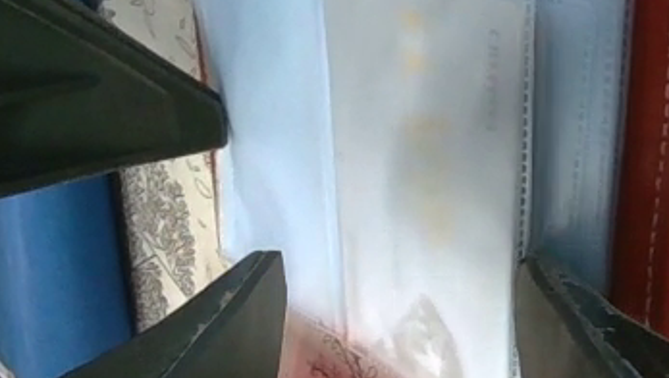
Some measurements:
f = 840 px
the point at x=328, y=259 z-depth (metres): 0.203
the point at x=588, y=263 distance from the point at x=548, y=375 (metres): 0.030
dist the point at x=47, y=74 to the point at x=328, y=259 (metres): 0.085
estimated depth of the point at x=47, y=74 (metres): 0.214
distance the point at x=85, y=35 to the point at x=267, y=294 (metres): 0.112
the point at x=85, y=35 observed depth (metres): 0.213
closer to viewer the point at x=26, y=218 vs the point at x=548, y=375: point at x=548, y=375
